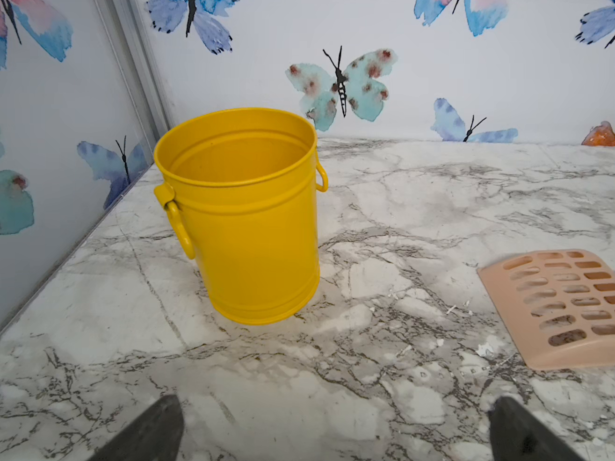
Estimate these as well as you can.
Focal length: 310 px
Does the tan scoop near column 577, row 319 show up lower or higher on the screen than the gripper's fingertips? Higher.
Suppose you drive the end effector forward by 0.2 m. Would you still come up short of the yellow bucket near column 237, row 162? Nope.
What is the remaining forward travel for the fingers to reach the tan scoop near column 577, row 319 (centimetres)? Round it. 10
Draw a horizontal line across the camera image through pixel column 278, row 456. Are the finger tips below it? Nope.
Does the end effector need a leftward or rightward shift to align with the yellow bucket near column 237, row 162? left
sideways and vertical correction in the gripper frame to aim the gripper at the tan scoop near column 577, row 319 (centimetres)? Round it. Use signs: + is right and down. (17, 6)
